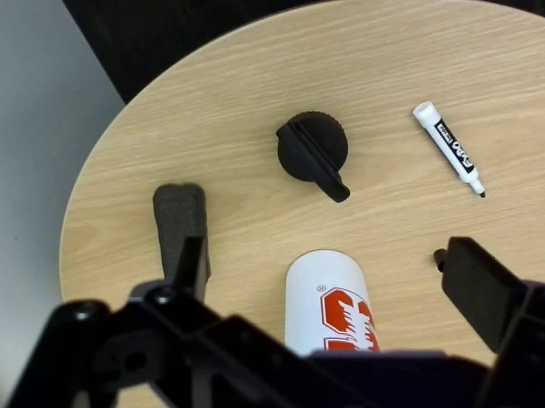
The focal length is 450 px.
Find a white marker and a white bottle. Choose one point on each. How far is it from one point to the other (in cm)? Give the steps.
White marker: at (426, 113), depth: about 41.1 cm
White bottle: at (329, 319), depth: about 41.6 cm
Offset in the image plane: about 21.1 cm
Depth offset = 41.6 - 41.1 = 0.5 cm
Straight-line distance = sqrt(offset in the image plane^2 + depth offset^2) = sqrt(21.1^2 + 0.5^2) = 21.1 cm
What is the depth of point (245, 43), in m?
0.412
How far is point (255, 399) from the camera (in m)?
0.079
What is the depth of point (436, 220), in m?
0.476
